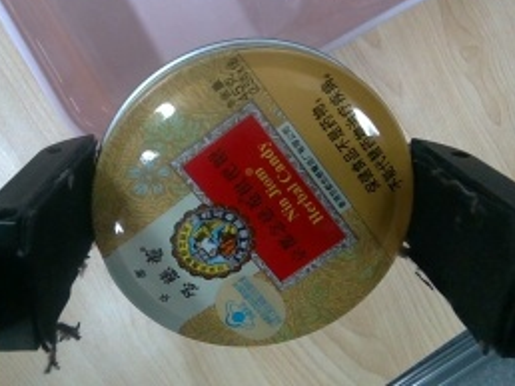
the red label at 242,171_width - 1.4 centimetres
